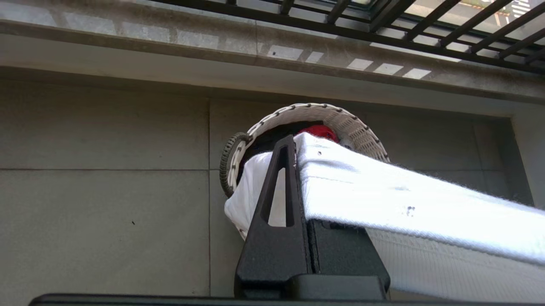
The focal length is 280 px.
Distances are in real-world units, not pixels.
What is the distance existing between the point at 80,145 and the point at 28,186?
16.0 cm

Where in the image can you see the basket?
(362, 128)

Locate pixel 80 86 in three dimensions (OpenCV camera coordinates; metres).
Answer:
(-0.573, -0.212, 0.817)

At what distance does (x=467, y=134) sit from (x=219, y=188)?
1.194 metres

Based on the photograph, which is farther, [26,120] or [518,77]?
[518,77]

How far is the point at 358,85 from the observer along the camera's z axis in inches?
35.75

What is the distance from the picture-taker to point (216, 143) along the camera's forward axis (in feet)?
3.002

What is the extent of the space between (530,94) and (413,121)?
0.414 metres

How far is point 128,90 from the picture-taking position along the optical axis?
2.816 ft

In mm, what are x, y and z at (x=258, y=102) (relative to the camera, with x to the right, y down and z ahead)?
(-53, -196, 995)

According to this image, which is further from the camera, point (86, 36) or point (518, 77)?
point (518, 77)

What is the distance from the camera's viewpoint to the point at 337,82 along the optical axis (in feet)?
2.890

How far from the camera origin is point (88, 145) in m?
0.796

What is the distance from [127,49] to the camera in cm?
64.2

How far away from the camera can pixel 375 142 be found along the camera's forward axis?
702 mm

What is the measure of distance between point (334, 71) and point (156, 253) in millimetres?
730

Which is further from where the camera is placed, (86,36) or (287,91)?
(287,91)

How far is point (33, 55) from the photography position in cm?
67.3
